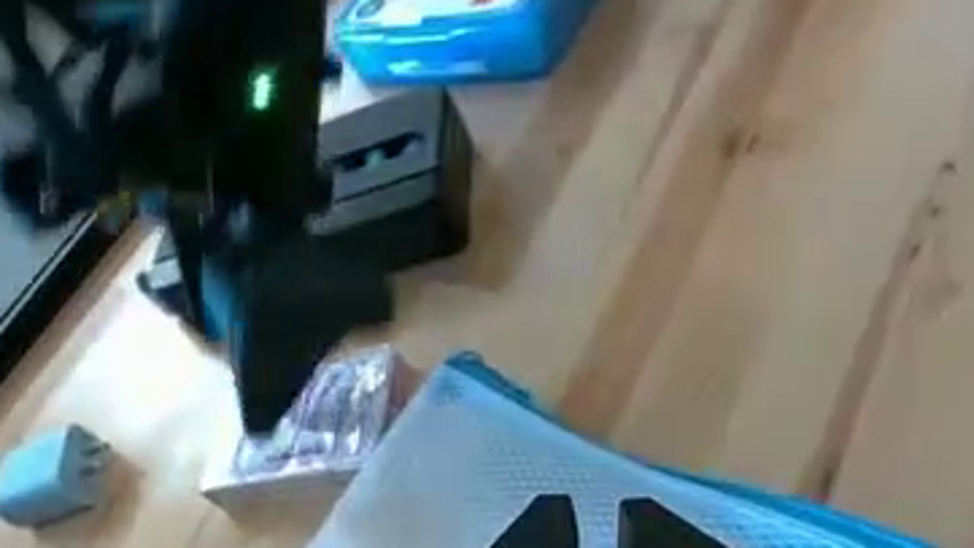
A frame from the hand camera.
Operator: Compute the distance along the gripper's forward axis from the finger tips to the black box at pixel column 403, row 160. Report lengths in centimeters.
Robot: For the fingertips to be even with the black box at pixel column 403, row 160, the arm must advance 36.7cm.
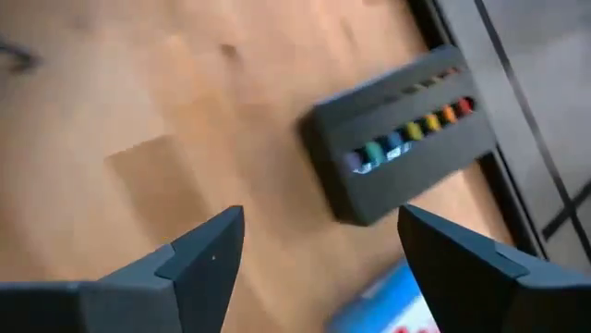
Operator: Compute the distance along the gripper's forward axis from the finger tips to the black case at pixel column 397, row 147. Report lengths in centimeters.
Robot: For the fingertips to be even with the black case at pixel column 397, row 147, the arm must advance 13.9cm.
